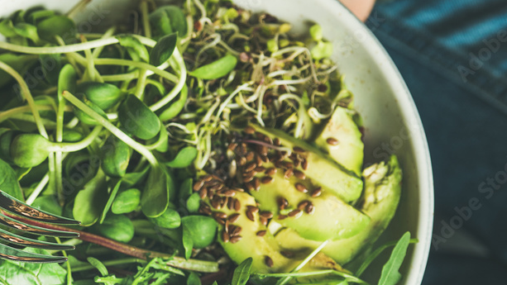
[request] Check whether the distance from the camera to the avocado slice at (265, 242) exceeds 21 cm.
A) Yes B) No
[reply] A)
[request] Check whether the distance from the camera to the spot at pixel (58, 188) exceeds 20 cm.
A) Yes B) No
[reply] A)
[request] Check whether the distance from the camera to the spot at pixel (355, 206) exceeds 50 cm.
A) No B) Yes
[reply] A)
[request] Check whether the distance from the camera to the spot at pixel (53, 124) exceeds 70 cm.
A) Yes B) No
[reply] B)
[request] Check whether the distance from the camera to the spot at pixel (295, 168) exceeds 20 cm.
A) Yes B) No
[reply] A)
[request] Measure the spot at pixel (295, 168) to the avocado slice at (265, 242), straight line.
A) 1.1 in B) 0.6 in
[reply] A)
